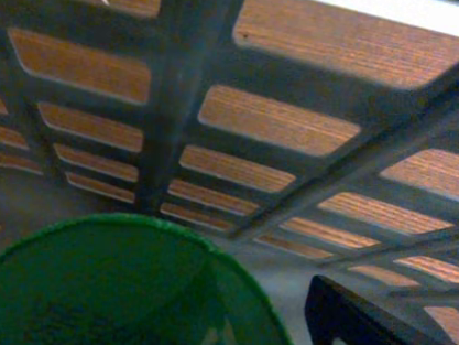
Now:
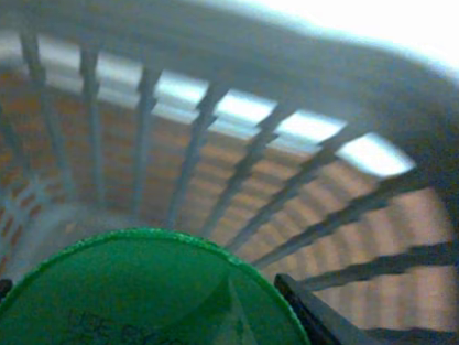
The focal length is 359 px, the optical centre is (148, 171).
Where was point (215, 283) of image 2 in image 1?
on the gripper
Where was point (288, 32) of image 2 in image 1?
out of view
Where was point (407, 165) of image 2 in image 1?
out of view
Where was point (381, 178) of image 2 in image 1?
out of view
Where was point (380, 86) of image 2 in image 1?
out of view
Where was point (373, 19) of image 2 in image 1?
out of view
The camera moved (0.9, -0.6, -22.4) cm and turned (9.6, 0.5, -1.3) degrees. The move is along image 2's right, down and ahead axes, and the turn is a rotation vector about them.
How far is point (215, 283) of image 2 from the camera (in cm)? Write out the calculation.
Same point in image 1: it moves with the camera, so can't triangulate
Depth by eye ~ 7.1 cm
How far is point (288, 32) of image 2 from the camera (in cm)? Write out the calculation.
Same point in image 1: out of view, so can't triangulate
Depth by eye ~ 15.5 cm
